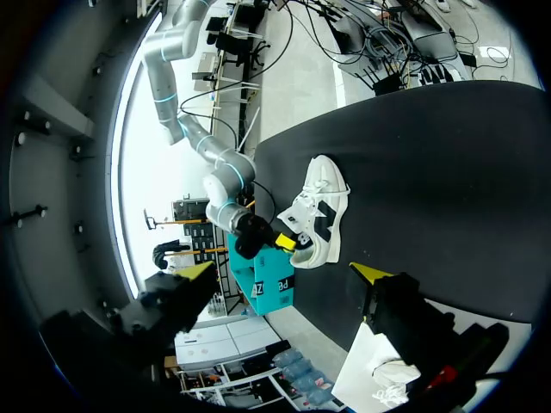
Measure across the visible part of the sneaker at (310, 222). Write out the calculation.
True size ≈ 27.9 cm
Opposite edges: (303, 267), (322, 155)
Apparent size = √((322 − 303)² + (267 − 155)²) = 114 px
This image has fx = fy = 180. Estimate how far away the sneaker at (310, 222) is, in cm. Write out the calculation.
Depth = focal length × true size / apparent size = 180 × 27.9 / 114 = 44.1 cm
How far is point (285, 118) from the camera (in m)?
2.057
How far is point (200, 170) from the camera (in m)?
3.003
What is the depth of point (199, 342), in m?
2.230
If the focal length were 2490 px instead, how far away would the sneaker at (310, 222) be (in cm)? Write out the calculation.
Depth = focal length × true size / apparent size = 2490 × 27.9 / 114 = 609.4 cm
